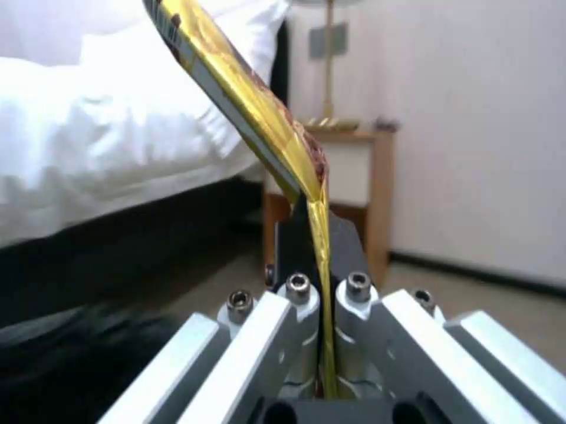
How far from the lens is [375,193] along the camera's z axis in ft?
3.02

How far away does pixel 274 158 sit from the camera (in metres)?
0.12

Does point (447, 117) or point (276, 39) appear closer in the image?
point (447, 117)

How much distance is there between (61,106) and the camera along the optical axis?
519 mm

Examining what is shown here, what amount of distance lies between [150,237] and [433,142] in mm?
1032

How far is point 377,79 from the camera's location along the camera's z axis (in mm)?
1190

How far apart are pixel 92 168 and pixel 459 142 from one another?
1158mm

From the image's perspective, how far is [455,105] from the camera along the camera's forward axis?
3.493 ft

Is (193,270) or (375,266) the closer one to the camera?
(375,266)

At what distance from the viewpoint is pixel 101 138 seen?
577 millimetres

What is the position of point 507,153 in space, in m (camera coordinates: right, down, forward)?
(0.780, -0.157, 1.004)

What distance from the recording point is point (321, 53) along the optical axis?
128.7 cm

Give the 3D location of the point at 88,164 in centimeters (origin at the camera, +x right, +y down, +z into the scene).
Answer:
(-37.9, -7.0, 55.2)

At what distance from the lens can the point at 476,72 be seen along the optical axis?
40.17 inches

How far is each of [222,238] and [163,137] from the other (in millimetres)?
876

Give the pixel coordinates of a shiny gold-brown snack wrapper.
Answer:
(247, 112)

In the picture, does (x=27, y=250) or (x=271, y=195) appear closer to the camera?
(x=27, y=250)

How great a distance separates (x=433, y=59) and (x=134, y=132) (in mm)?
1044
